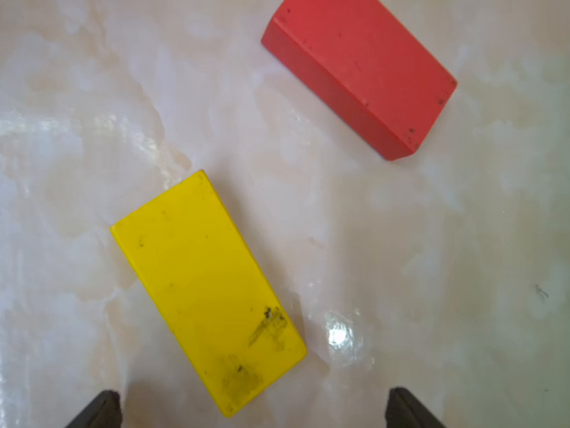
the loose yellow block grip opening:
2.9 centimeters
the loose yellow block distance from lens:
9.2 centimeters
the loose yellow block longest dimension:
5.8 centimeters
